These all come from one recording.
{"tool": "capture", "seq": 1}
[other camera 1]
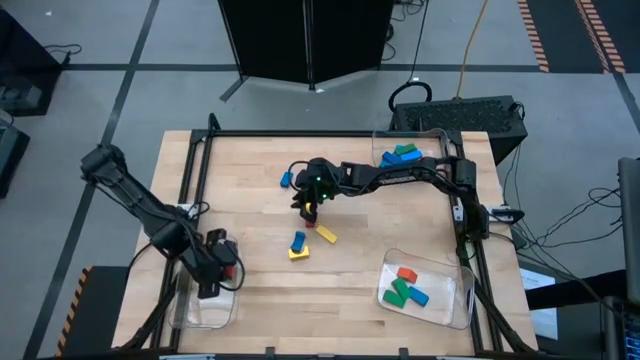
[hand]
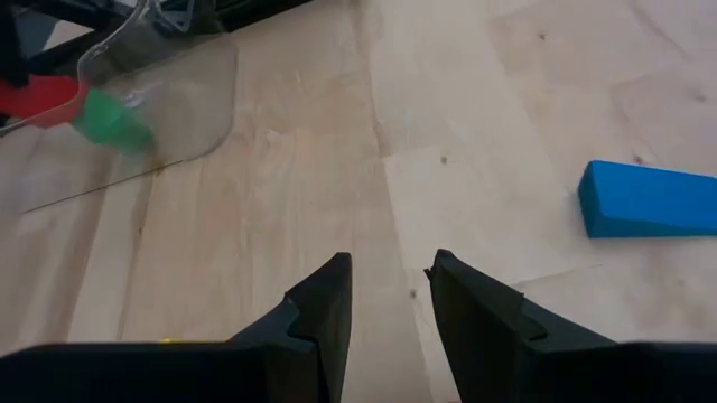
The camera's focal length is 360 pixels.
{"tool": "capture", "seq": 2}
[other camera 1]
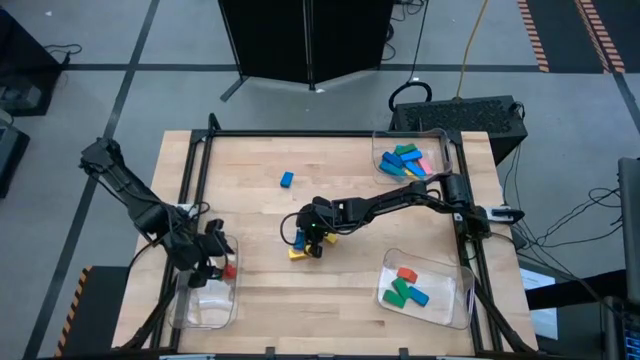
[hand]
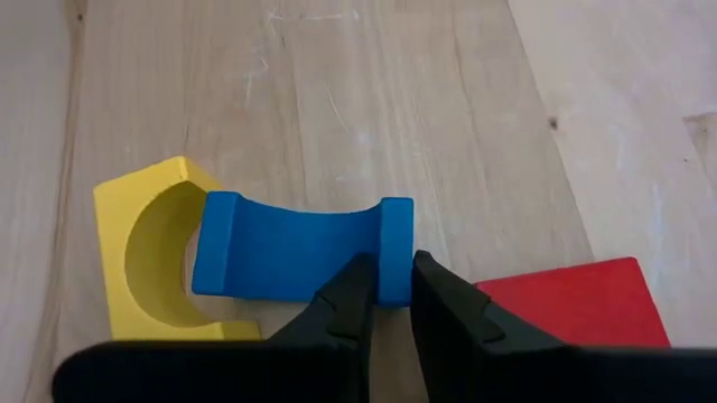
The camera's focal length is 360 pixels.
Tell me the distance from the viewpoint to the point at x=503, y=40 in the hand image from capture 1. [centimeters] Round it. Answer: 26
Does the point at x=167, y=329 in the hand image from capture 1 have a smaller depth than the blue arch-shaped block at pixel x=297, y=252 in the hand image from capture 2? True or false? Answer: false
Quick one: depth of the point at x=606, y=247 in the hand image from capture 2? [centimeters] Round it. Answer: 12
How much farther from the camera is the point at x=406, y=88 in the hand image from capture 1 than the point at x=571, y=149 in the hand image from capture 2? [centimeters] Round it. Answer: 13
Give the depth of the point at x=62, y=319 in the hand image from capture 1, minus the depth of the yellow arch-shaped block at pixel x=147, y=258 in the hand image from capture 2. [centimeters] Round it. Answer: 14
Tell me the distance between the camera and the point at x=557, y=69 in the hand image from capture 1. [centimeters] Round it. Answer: 23
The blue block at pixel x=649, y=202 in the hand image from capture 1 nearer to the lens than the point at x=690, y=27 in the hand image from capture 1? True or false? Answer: true
